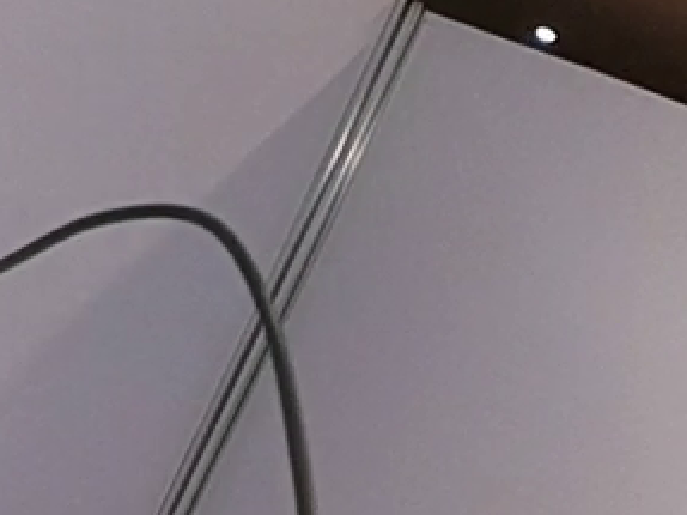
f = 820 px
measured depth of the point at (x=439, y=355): 88.1cm.
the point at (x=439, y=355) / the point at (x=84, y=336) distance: 37.5cm.
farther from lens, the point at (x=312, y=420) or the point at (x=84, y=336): The point at (x=312, y=420).
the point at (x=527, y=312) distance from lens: 84.3cm.
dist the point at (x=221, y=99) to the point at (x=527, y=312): 38.3cm.
